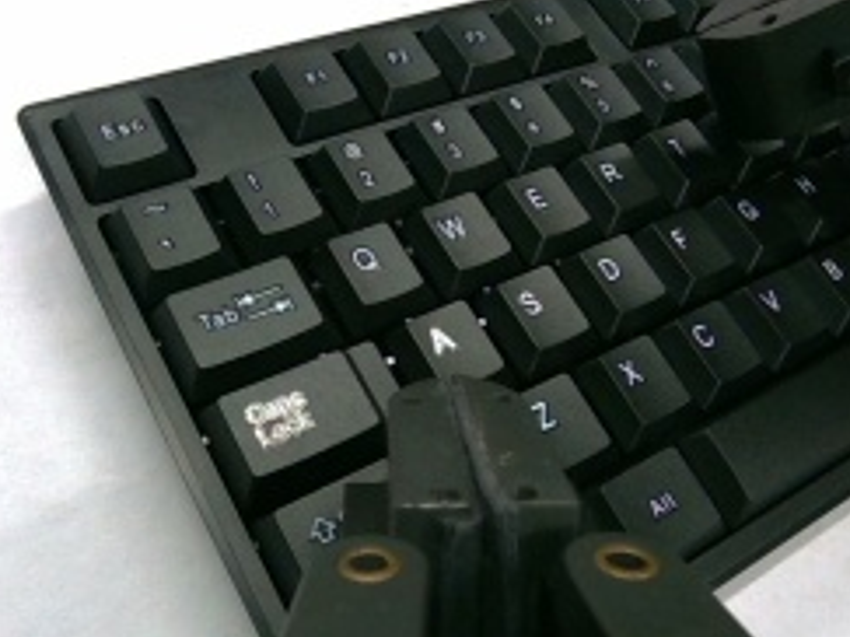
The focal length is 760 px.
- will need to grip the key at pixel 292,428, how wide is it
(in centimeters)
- roughly 1.8 cm
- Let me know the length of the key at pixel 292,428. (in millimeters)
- 25 mm, roughly.
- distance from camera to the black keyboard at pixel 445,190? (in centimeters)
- The depth is 14.3 cm.
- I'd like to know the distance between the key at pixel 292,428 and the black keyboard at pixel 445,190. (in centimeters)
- Around 5.7 cm, point to point.
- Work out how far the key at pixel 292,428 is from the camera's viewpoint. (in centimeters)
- The depth is 11.5 cm.
